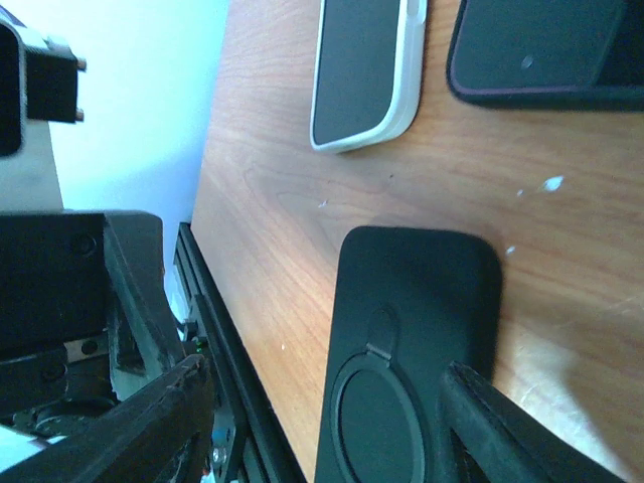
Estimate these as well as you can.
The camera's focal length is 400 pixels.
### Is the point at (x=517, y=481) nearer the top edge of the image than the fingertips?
No.

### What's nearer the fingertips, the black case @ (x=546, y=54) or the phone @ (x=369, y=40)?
The black case.

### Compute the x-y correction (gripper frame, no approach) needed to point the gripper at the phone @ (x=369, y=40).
Right by 0.7 inches, up by 2.8 inches.

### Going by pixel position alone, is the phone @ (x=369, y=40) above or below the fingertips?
Above.

